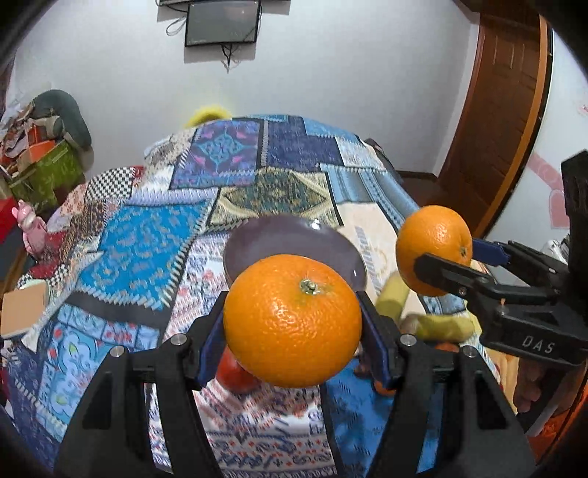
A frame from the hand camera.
Give a pixel on a patterned bedspread, and its distance along the optical axis in cm.
(147,243), 30.9cm
What depth does the camera see the purple plate at in cm?
33.5cm
At which pixel can you see the red tomato, and how far away, in cm?
(235,375), 15.7cm
